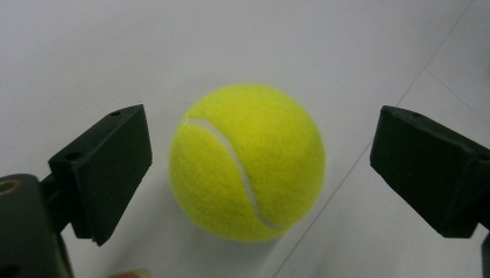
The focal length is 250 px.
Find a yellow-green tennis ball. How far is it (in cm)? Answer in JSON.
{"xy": [247, 161], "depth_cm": 8.1}
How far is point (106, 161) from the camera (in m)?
0.069
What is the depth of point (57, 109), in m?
0.124
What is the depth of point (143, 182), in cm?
12.3
